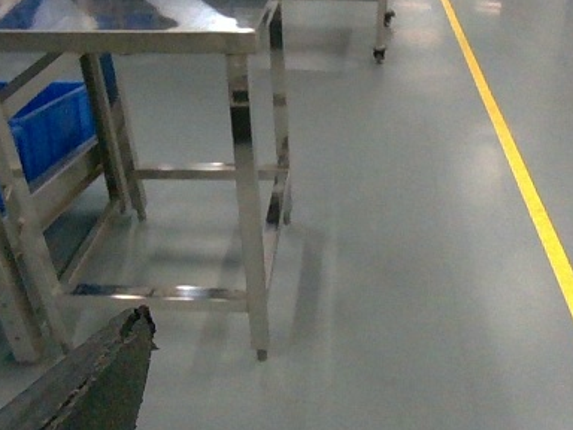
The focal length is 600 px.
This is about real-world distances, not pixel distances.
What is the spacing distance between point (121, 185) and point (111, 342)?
1.87 meters

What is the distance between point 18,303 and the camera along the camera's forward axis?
134.7 cm

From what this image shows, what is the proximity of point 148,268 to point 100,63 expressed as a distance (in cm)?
58.3

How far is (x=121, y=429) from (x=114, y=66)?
169.5cm

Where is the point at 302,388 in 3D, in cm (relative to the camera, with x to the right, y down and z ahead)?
(3.7, 38.7, 135.7)

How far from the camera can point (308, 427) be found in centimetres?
127.1

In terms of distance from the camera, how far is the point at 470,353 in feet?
4.65

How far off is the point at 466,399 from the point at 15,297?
1.00 meters

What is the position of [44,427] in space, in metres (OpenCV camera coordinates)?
(-0.029, 0.025, 0.075)

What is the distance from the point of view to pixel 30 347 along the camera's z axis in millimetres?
1413

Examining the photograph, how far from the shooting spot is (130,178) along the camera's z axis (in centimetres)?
186.1

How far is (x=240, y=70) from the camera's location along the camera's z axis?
1.02 meters

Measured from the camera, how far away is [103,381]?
85 mm

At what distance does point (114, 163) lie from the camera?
1.85 m

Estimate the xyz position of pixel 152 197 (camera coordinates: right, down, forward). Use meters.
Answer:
(-0.448, -0.060, 2.081)

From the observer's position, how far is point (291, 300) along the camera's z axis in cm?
160.8
